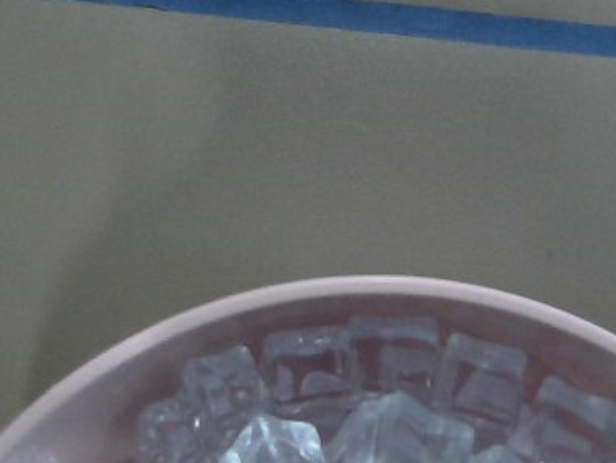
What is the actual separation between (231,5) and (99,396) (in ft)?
0.45

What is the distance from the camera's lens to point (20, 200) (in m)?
0.24

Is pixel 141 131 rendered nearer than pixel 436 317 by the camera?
No

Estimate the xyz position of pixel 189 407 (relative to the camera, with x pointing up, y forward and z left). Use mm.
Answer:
(-45, 195, 30)

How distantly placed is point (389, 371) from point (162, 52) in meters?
0.13

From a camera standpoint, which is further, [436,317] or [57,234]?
[57,234]

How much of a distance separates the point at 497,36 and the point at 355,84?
4.9 centimetres

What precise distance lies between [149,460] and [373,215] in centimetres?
9.9

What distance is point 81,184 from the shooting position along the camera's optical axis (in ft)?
0.80

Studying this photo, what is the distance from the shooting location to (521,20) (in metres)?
0.24

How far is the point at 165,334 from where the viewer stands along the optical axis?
0.475ft

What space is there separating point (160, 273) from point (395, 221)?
0.255 feet

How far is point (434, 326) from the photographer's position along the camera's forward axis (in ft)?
0.59

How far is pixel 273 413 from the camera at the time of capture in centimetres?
19.2

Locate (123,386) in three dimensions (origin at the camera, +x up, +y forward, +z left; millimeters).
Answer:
(-34, 169, 41)

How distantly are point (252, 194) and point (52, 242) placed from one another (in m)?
0.07

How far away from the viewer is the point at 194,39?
0.24 meters

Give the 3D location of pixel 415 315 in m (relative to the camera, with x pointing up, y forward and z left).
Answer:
(-0.020, 0.176, -0.025)

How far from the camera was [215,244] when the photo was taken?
0.24 metres

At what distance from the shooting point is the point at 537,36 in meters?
0.24

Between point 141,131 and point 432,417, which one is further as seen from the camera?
point 141,131
